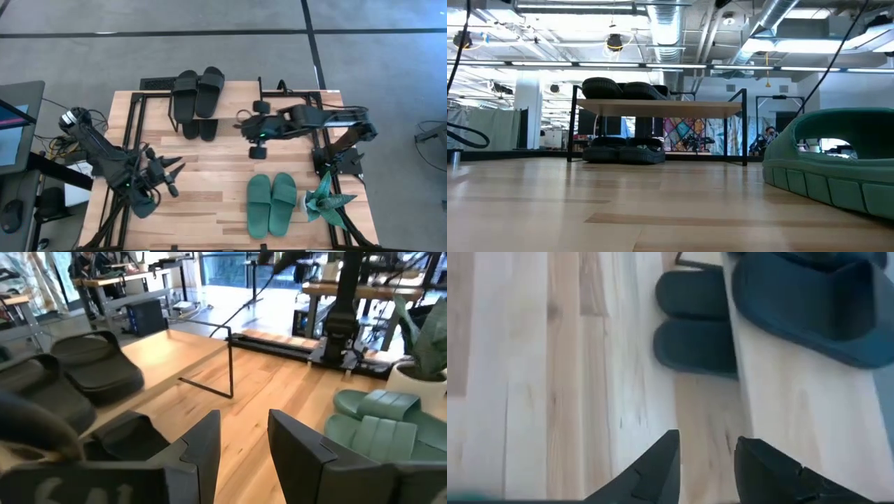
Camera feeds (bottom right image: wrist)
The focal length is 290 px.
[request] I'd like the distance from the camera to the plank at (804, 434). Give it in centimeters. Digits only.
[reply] 31.1
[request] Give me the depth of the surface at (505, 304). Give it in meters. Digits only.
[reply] 0.395
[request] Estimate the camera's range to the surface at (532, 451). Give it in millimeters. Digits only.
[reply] 356
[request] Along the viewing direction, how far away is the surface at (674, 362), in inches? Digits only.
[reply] 16.7
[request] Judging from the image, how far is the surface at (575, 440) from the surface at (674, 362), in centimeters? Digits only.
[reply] 17.1
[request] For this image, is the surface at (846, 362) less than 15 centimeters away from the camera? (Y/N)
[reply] N
